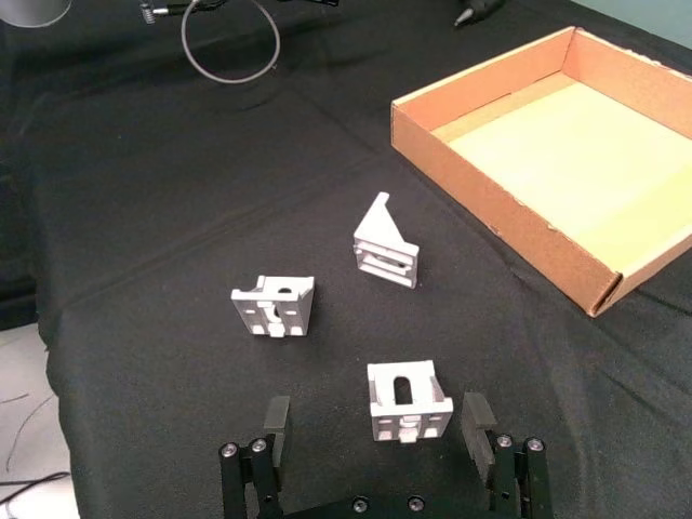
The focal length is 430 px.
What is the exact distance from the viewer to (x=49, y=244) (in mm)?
308

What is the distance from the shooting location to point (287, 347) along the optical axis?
0.812 feet

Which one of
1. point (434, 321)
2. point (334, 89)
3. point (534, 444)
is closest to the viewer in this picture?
point (534, 444)

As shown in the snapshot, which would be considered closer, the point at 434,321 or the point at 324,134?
the point at 434,321

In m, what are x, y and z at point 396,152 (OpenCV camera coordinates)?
(0.042, -0.087, 0.346)

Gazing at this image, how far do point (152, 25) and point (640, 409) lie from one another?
0.602 m

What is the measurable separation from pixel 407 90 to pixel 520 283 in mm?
229

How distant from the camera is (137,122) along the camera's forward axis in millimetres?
391

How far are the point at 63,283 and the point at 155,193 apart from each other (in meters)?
0.093

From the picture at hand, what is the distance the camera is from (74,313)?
0.888ft

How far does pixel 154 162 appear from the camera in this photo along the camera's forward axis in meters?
0.356

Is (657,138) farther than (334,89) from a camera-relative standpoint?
No

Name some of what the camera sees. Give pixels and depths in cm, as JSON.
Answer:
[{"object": "box", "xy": [487, 184], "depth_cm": 27.2}]

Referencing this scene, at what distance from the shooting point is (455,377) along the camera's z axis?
231 mm

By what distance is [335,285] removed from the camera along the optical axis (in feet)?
0.891

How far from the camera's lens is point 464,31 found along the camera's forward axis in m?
0.465

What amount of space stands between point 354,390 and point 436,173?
0.563 ft

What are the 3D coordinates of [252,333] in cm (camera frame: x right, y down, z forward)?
(-5.4, 4.3, 25.0)
